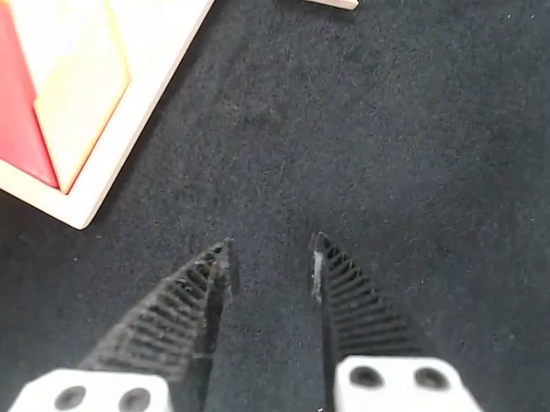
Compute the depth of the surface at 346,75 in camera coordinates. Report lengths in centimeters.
17.0 centimeters
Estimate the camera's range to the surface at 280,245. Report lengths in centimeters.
17.4 centimeters
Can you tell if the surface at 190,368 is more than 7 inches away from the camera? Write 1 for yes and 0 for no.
0
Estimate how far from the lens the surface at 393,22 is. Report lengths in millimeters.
170 millimeters
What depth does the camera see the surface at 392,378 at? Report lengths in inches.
3.0 inches
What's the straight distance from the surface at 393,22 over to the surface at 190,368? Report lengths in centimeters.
15.8 centimeters
